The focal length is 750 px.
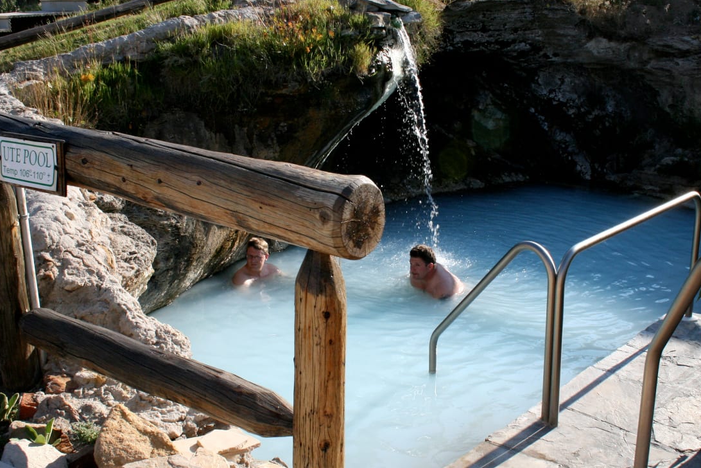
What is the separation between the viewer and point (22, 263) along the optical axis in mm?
3267

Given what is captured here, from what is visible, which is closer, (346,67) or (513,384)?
(513,384)

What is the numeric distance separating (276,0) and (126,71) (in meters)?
2.01

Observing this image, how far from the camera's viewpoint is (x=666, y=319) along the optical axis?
2262mm

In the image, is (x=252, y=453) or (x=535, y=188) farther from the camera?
(x=535, y=188)

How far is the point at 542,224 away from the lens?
9.29 meters

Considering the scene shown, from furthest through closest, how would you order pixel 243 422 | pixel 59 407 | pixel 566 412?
1. pixel 566 412
2. pixel 59 407
3. pixel 243 422

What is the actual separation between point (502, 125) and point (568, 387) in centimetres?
781

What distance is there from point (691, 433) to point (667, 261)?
15.8 ft

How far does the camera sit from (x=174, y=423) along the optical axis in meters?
3.43

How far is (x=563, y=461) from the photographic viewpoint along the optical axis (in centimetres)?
342

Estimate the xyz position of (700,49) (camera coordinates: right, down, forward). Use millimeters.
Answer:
(4634, -2437, 9801)

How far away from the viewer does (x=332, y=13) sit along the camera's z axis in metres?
7.79

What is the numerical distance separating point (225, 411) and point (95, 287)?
5.09ft

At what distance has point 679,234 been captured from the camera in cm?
883

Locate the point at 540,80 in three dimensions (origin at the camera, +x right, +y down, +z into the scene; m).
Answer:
(2.87, -2.31, 11.21)

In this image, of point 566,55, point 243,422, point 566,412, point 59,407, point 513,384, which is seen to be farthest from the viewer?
point 566,55

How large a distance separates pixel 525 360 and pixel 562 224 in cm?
406

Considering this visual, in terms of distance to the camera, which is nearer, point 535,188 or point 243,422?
point 243,422

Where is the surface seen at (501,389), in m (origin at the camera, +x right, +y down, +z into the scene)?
(1.05, 1.08, 5.11)

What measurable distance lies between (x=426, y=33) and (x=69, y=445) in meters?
7.38

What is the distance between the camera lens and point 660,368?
14.1ft

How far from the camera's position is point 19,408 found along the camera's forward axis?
322 centimetres
